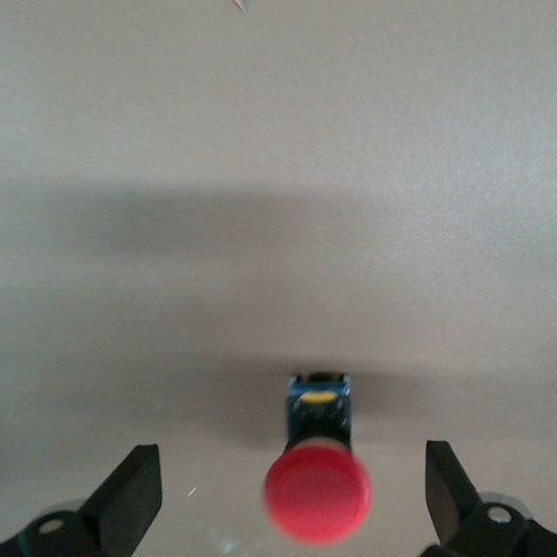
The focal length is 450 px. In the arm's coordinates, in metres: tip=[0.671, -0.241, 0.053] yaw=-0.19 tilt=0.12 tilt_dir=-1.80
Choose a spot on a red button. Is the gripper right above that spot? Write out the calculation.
Red button: at (318, 486)
Where the gripper would land: (295, 453)
Gap right in the picture ~ 0.009 m
Gap up in the picture ~ -0.008 m
Picture right, in the arm's axes = (cos(yaw), sin(yaw)) = (cos(-0.19), sin(-0.19)) = (0.982, -0.189)
Picture up, in the arm's axes = (-sin(yaw), cos(yaw)) = (0.189, 0.982)
Move = gap right * picture right + gap up * picture up = 0.009 * (0.982, -0.189) + (-0.008) * (0.189, 0.982) = (0.007, -0.010) m
Target = tip + move = (0.671, -0.241) + (0.007, -0.010) = (0.678, -0.251) m
Length of the move = sqrt(0.007**2 + (-0.010)**2) = 0.012 m
Lined up (within 0.02 m)? 0.012 < 0.02, so yes
